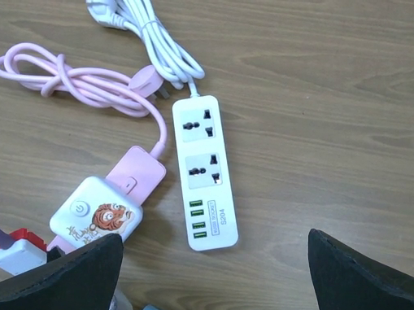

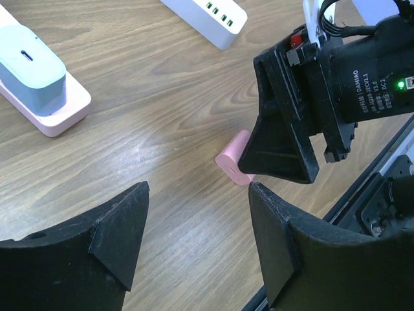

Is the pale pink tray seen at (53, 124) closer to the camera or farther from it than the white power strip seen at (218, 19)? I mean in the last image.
closer
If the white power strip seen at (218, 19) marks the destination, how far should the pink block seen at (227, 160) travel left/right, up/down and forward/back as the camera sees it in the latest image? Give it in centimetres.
left 0.7, up 16.4, forward 3.1
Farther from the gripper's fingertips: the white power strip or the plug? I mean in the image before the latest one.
white power strip
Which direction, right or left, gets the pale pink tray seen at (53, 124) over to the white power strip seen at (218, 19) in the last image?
right
